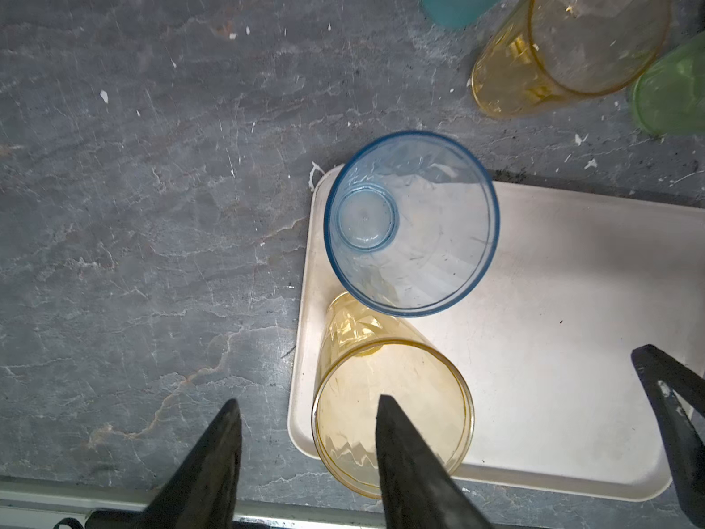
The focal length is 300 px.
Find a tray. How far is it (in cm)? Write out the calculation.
Position in the image: (605, 278)
Endpoints: (547, 489), (586, 193)
Apparent size = √((586 − 547)² + (489 − 193)²) = 299 px
Physical size ≈ 27.8 cm
Distance = focal length × physical size / apparent size = 300 × 27.8 / 299 = 27.9 cm
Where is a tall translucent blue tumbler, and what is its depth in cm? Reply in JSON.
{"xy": [453, 10], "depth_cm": 23.9}
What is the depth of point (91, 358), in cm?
30.7
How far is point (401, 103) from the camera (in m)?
0.272
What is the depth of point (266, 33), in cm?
26.8
